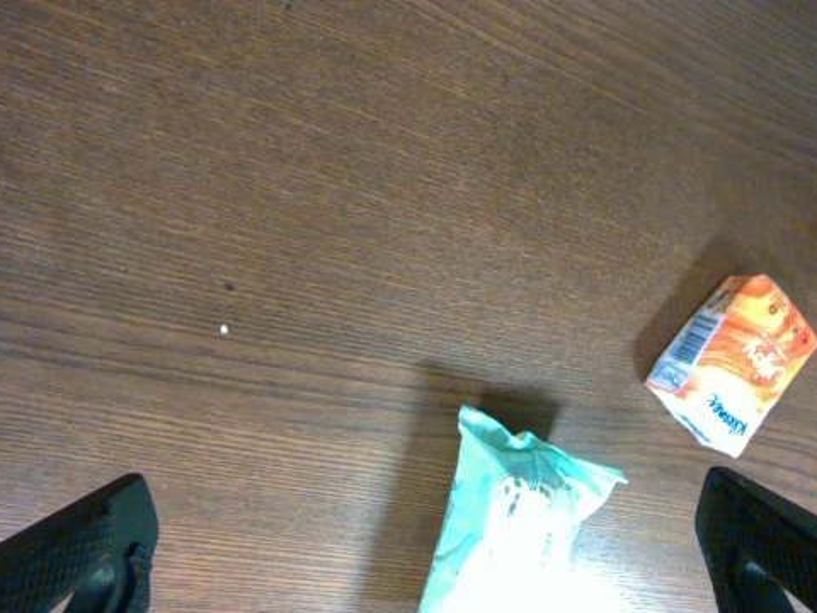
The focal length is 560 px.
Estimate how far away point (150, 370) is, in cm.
20.7
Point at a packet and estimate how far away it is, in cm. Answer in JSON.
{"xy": [725, 368], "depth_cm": 25.6}
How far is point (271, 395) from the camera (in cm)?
22.2
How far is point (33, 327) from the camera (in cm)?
19.4
